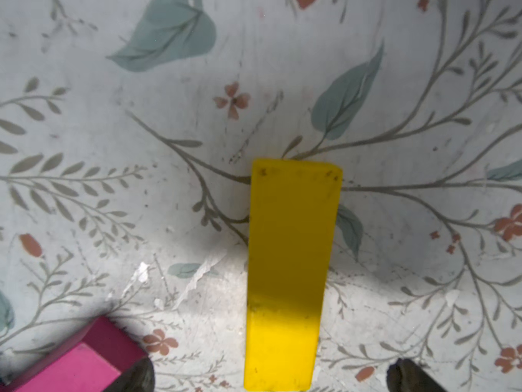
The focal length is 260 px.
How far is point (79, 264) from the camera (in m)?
0.103
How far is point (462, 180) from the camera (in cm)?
10.4
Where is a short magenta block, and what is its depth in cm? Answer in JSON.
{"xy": [57, 387], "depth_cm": 10.4}
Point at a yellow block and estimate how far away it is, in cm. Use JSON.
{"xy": [295, 189], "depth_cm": 8.4}
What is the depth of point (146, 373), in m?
0.092
